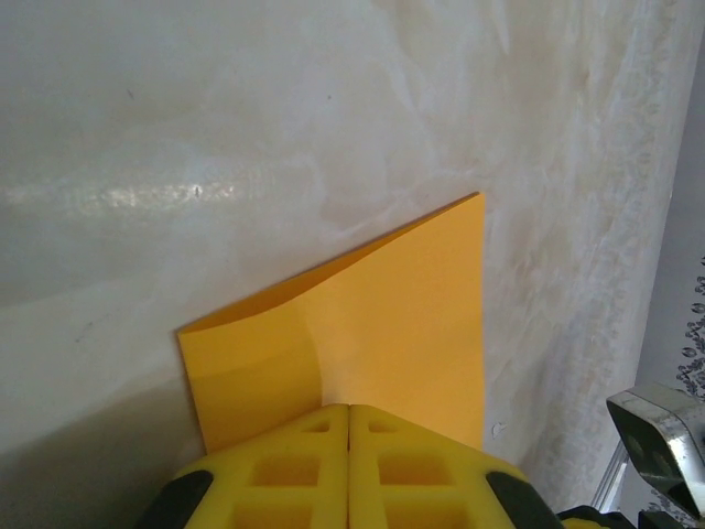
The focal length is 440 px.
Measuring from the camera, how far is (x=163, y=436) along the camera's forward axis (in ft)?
0.216

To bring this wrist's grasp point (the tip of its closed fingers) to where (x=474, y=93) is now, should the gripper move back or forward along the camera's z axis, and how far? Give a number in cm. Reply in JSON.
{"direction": "forward", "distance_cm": 2.3}

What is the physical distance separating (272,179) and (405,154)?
3.8cm

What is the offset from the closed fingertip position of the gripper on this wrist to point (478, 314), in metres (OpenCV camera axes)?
(0.042, -0.019, 0.045)

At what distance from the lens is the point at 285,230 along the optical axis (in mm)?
77

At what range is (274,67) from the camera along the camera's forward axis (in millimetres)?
69

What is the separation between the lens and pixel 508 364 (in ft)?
0.575

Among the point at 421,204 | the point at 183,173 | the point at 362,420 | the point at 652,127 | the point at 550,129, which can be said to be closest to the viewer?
the point at 183,173

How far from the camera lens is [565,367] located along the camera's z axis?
24.7 centimetres

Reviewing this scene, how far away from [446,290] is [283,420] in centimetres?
6.0

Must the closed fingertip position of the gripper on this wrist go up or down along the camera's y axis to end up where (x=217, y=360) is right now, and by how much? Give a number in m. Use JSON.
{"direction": "up", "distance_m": 0.019}

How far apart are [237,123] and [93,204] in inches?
0.94

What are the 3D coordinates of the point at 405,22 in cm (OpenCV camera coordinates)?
(1.3, -5.2, 9.1)

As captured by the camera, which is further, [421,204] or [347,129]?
[421,204]

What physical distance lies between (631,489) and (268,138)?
0.771m

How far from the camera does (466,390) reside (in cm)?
14.1

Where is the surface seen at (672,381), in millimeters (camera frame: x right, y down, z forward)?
(424, 147, 555)

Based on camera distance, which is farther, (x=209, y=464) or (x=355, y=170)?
(x=355, y=170)

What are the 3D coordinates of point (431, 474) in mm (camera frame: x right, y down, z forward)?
(14, 34, 72)

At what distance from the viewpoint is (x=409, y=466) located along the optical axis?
7.3cm

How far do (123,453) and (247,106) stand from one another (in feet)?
0.178

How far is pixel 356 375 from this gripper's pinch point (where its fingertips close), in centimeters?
1.1

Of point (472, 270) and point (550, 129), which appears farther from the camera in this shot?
point (550, 129)

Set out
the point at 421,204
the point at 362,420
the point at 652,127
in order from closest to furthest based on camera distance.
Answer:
the point at 362,420 → the point at 421,204 → the point at 652,127

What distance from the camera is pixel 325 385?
0.088 meters

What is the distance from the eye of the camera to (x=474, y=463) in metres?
0.067

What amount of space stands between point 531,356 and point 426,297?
0.361ft
